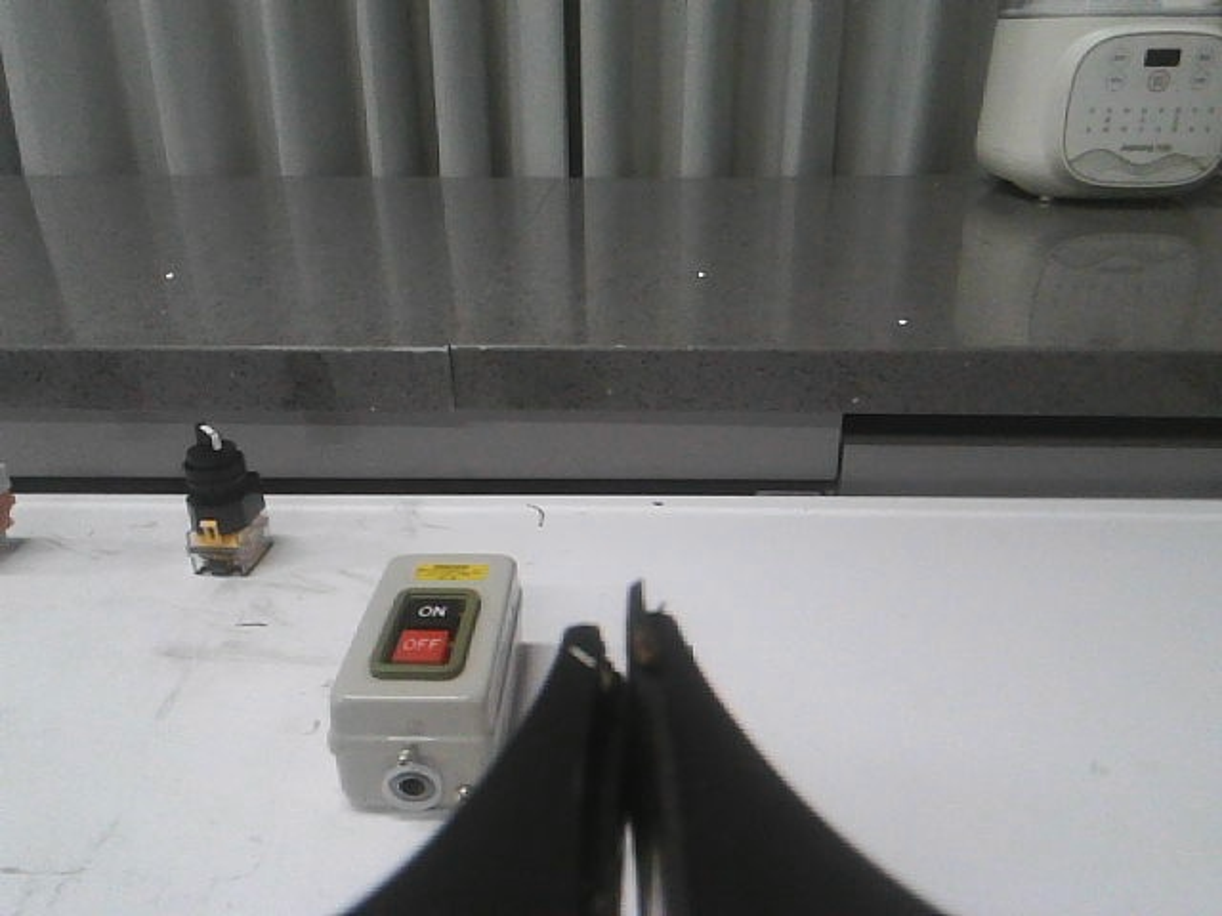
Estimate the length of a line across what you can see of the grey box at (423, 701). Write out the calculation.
Real span ≈ 10.7 cm
Opposite edges: (421, 816), (427, 554)
Span in the image = √((427 - 421)² + (816 - 554)²) = 262 px
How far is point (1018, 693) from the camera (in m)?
0.396
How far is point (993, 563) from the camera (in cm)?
48.9
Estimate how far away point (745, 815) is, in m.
0.072
